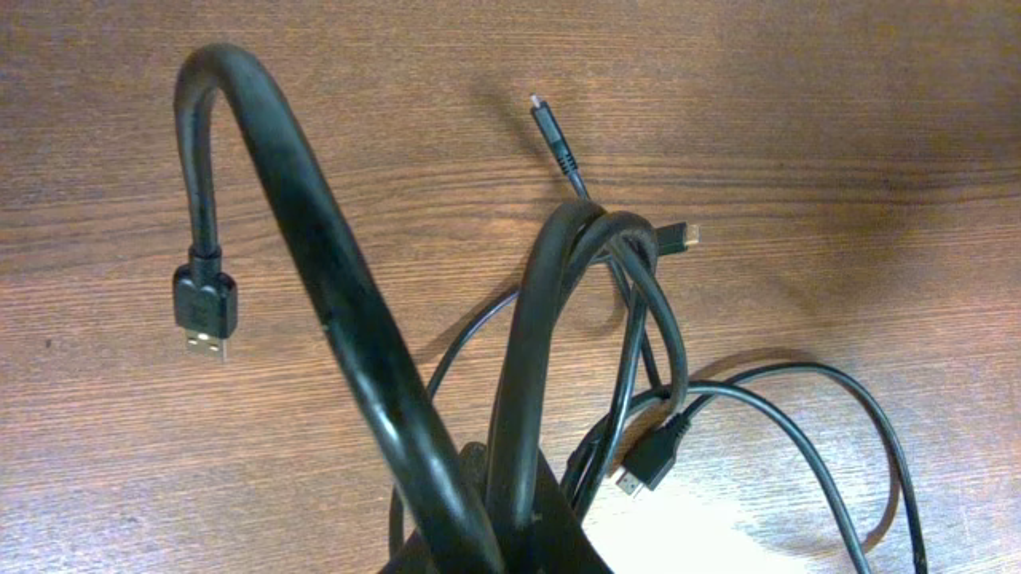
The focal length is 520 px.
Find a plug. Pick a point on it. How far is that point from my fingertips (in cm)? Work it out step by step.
Where the fingertips would meet: at (506, 471), depth ≈ 9.5 cm
Plug: at (650, 459), depth ≈ 28.0 cm
Ahead = object depth − fingertip depth = 28.0 − 9.5 = 18.5 cm
Right of the fingertips ≈ 7.6 cm
Down from the fingertips ≈ 5.9 cm
Total distance = √(ahead² + right² + down²) = √(18.5² + 7.6² + 5.9²) = 20.9 cm
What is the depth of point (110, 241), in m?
0.247
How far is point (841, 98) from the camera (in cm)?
32.7
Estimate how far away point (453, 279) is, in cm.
27.5
